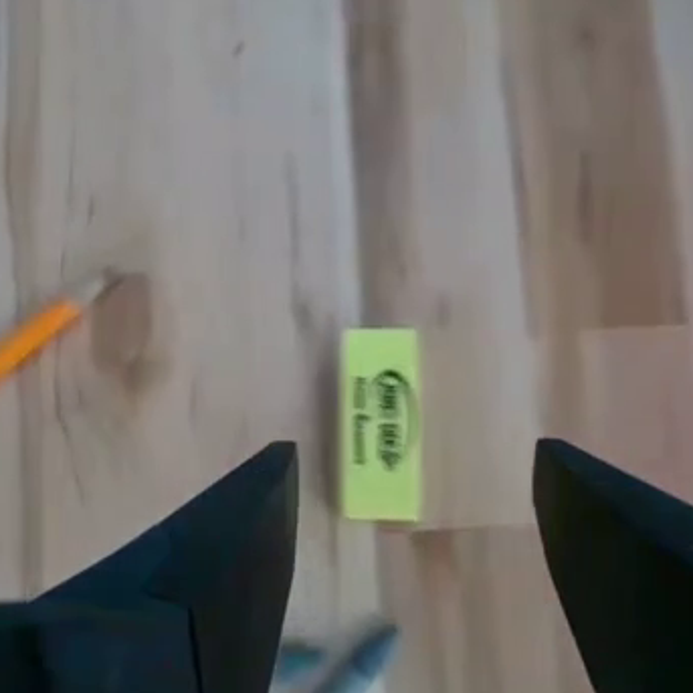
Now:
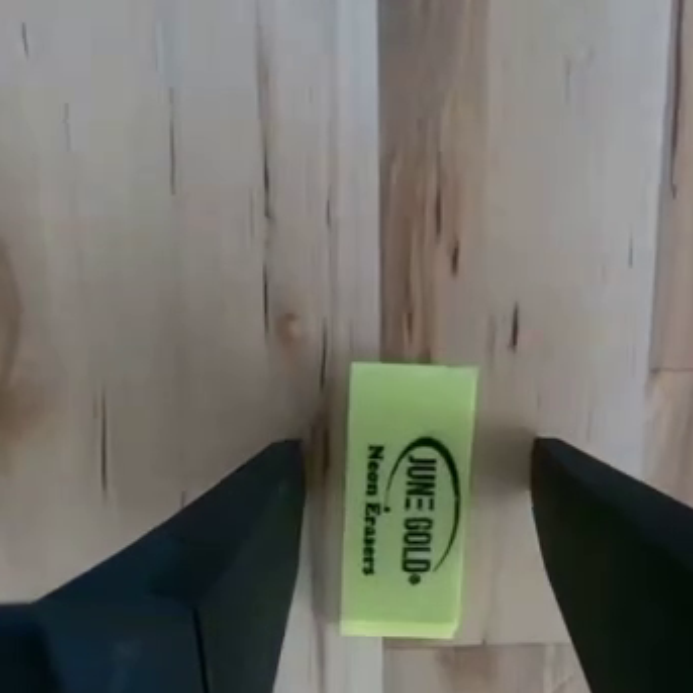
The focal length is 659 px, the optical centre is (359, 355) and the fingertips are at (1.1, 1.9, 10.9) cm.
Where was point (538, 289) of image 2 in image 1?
[455, 286]
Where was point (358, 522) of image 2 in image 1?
[351, 428]
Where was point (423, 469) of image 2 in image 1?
[389, 391]
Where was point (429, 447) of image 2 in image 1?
[392, 376]
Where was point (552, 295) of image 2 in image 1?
[464, 290]
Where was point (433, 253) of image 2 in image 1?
[390, 270]
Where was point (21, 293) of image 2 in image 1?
[154, 304]
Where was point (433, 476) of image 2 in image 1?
[395, 396]
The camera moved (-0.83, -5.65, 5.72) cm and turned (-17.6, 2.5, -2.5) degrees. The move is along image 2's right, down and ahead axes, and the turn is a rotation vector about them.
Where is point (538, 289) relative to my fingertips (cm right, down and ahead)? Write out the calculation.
In image 1: (455, 286)
Lens distortion: small
With the camera's turn undone = (455, 286) rotated by (17.6, -2.5, 2.5) degrees = (440, 73)
Disparity in y = 73 − 289 = -216 px
Pixels from centre = 73 − 355 = -282 px
Depth = (focal length × move down − pixels from centre × move ahead) ÷ disparity = (659 × (-5.65) − (-282) × 5.72) ÷ (-216) = (-3723.35 − (-1613.04)) ÷ (-216) = -2110.31 ÷ (-216) = 9.8 cm
Right of the camera = (x − centre x) × depth ÷ focal length = (538 − 359) × 9.8 ÷ 659 = 2.7 cm
Down from the camera = (y − centre y) × depth ÷ focal length = (289 − 355) × 9.8 ÷ 659 = -1.0 cm
Offset = (right, down, depth) − fingertips = (2.7, -1.0, 9.8) − (1.1, 1.9, 10.9) = (1.6, -2.9, -1.1) cm
Would the fingertips close on that exact spot? no
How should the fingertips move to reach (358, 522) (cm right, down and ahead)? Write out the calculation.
In image 1: (351, 428)
Lens distortion: small
With the camera's turn undone = (351, 428) rotated by (17.6, -2.5, 2.5) degrees = (323, 222)
Disparity in y = 222 − 522 = -300 px
Pixels from centre = 222 − 355 = -133 px
Depth = (focal length × move down − pixels from centre × move ahead) ÷ disparity = (659 × (-5.65) − (-133) × 5.72) ÷ (-300) = (-3723.35 − (-760.76)) ÷ (-300) = -2962.59 ÷ (-300) = 9.9 cm
Right of the camera = (x − centre x) × depth ÷ focal length = (358 − 359) × 9.9 ÷ 659 = 0.0 cm
Down from the camera = (y − centre y) × depth ÷ focal length = (522 − 355) × 9.9 ÷ 659 = 2.5 cm
Offset = (right, down, depth) − fingertips = (0.0, 2.5, 9.9) − (1.1, 1.9, 10.9) = (-1.1, 0.6, -1.0) cm
Would the fingertips close on that exact spot? yes
